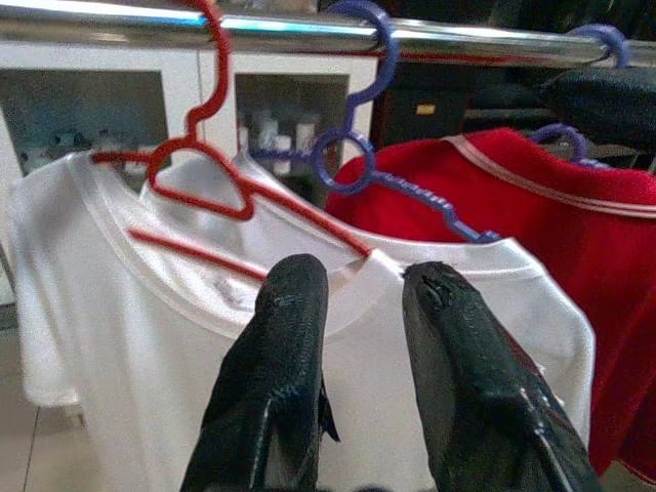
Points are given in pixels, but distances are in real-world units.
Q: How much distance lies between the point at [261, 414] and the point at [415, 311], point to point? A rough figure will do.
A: ~41 millimetres
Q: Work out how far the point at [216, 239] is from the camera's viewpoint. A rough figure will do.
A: ~288 millimetres
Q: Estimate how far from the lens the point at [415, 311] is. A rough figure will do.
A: ~87 millimetres
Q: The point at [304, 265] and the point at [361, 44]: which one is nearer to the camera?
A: the point at [304, 265]
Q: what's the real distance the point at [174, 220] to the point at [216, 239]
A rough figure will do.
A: ~30 millimetres
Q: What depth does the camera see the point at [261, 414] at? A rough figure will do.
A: ~58 millimetres
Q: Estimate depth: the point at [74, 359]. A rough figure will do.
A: ~324 millimetres
